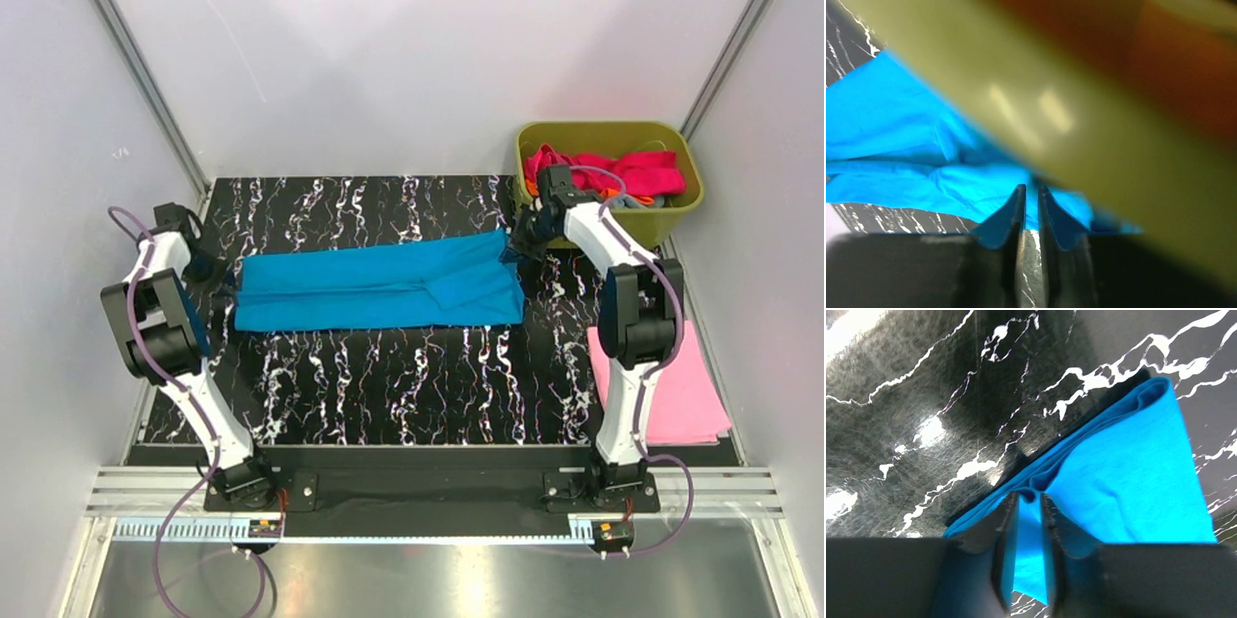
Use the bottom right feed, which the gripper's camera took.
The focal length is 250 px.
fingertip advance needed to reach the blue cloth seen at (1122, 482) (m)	0.046
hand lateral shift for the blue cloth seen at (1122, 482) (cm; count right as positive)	+7.8
